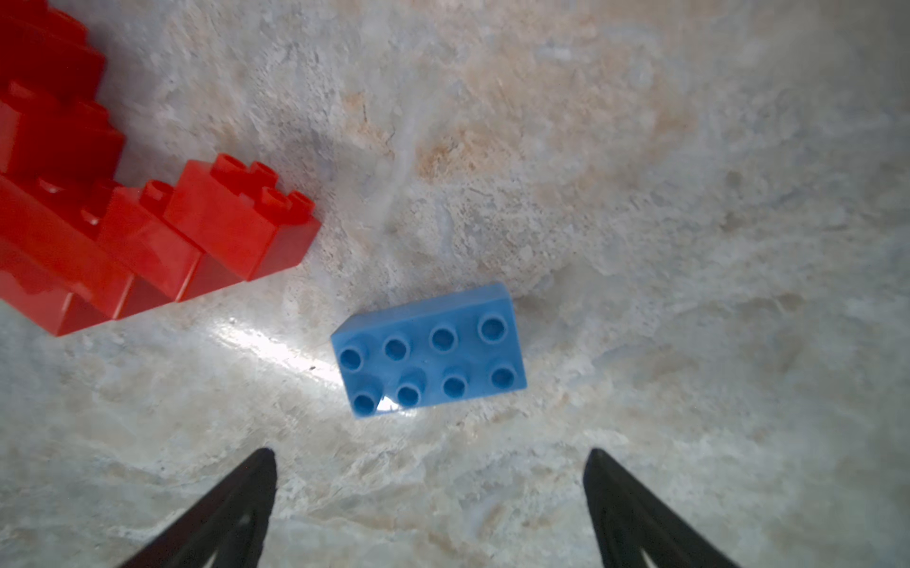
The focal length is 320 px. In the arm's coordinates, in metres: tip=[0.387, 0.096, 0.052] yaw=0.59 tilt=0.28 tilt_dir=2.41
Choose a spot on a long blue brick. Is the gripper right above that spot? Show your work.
Long blue brick: at (429, 351)
Spot straight below the gripper: (445, 394)
Offset right in the image ~ -0.004 m
Offset up in the image ~ 0.026 m
Image right, in the arm's axes = (cos(yaw), sin(yaw)) = (cos(0.59), sin(0.59)) = (0.831, 0.556)
Image up, in the arm's axes = (-sin(yaw), cos(yaw)) = (-0.556, 0.831)
Move = offset right * image right + offset up * image up = -0.004 * (0.831, 0.556) + 0.026 * (-0.556, 0.831) = (-0.018, 0.019) m
Goal = tip + move = (0.387, 0.096) + (-0.018, 0.019) = (0.369, 0.115) m
Length of the move = sqrt((-0.018)**2 + 0.019**2) = 0.026 m
Lined up (within 0.02 m)? 0.026 >= 0.02, so no
